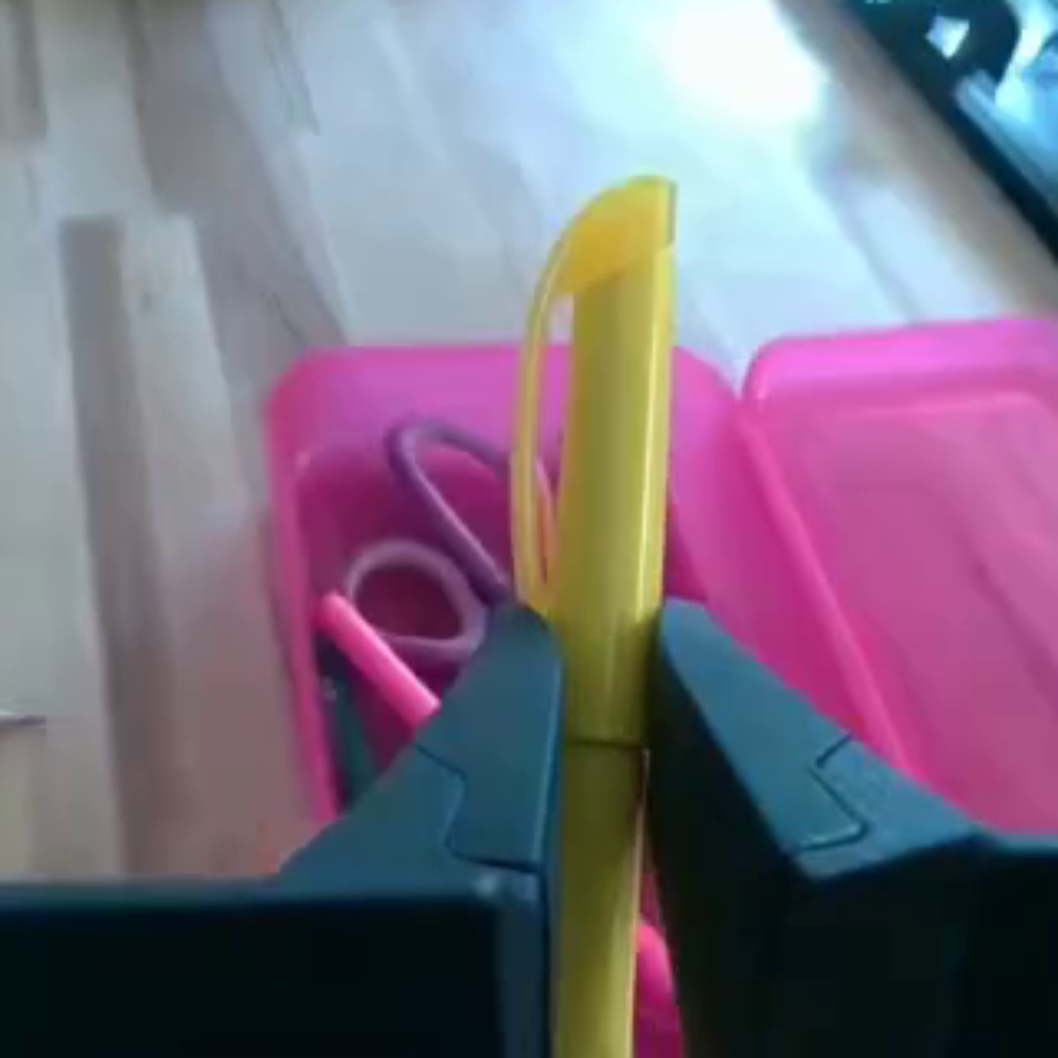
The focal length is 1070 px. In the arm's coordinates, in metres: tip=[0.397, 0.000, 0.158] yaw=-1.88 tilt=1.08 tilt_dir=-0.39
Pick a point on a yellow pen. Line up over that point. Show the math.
Yellow pen: at (608, 367)
Going straight down, the gripper lands at: (589, 651)
Error right in the picture ≈ -0.004 m
Error up in the picture ≈ 0.015 m
Picture right, in the arm's axes = (cos(yaw), sin(yaw)) = (cos(-1.88), sin(-1.88)) = (-0.304, -0.953)
Picture up, in the arm's axes = (-sin(yaw), cos(yaw)) = (0.953, -0.304)
Move = error right × picture right + error up × picture up = -0.004 × (-0.304, -0.953) + 0.015 × (0.953, -0.304) = (0.016, -0.001) m
New position = tip + move = (0.397, 0.000) + (0.016, -0.001) = (0.413, -0.001) m
Length of the move = √(0.016² + (-0.001)²) = 0.016 m
Already lined up (within 0.02 m)? 0.016 < 0.02, so yes
